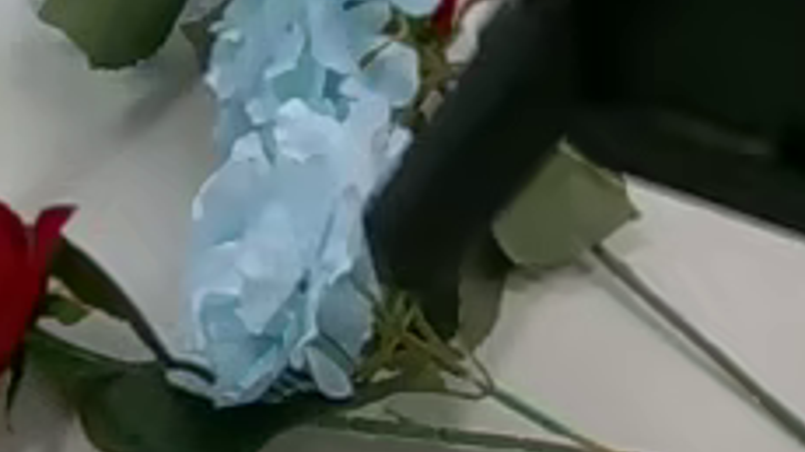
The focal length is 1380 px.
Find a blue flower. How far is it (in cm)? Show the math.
Pixel: (278, 271)
Edge pixels: (262, 396), (308, 105)
Size in the image = sqrt((308 - 262)^2 + (396 - 105)^2) = 295 px
Real size: about 9.7 cm
Depth = focal length * real size / size in the image = 1380 * 9.7 / 295 = 45.4 cm
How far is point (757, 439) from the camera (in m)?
0.57
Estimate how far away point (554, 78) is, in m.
0.24
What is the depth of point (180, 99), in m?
0.61
